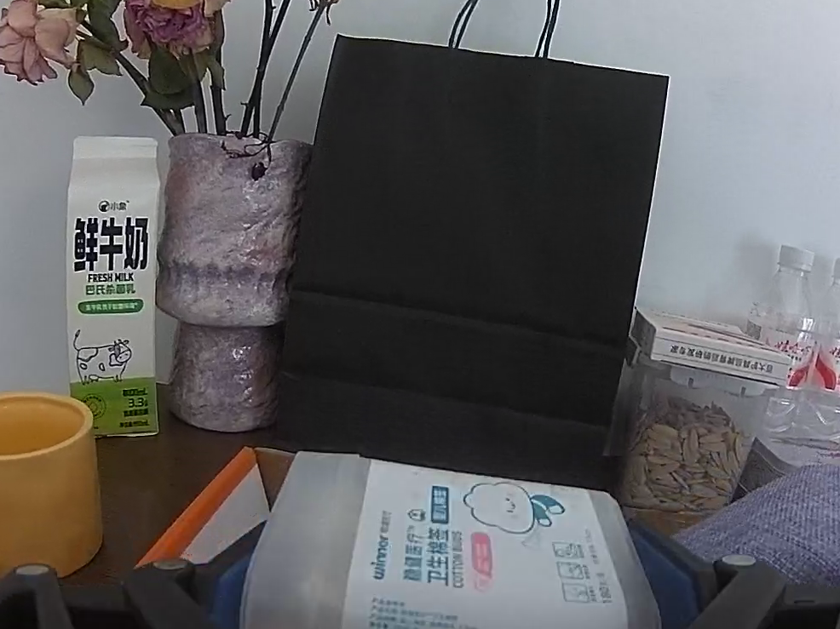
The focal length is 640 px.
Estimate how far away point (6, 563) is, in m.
0.26
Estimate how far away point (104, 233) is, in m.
0.41
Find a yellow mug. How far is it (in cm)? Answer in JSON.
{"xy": [13, 490], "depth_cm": 25.2}
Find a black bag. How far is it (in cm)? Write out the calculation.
Pixel: (476, 198)
Endpoints: (308, 183), (644, 234)
Size in the image = √((644 − 308)² + (234 − 183)²) = 340 px
True size ≈ 24.8 cm
Distance = focal length × true size / size in the image = 640 × 24.8 / 340 = 46.7 cm
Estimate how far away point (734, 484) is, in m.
0.48
